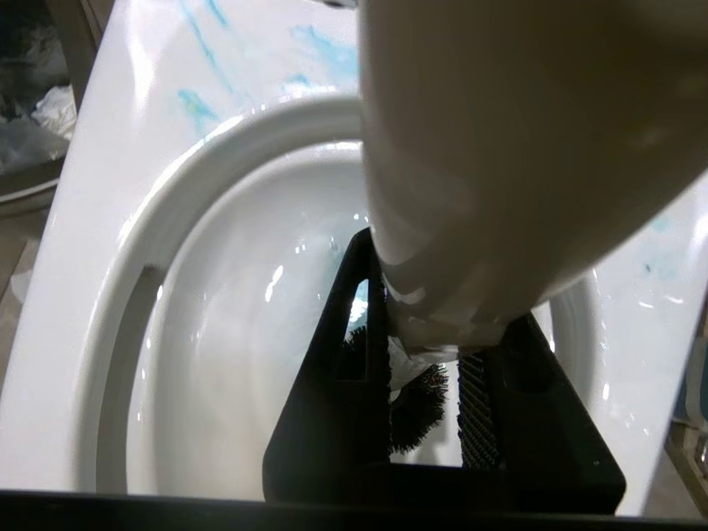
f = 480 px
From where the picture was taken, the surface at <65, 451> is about 26.5 centimeters away.
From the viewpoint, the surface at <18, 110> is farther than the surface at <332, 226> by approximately 12.0 centimeters.
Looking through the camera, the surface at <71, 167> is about 28.8 centimeters away.
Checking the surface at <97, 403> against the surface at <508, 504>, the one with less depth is the surface at <508, 504>.
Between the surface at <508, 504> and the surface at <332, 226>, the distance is 38.2 centimeters.
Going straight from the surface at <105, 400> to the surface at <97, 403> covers 0.6 centimeters.
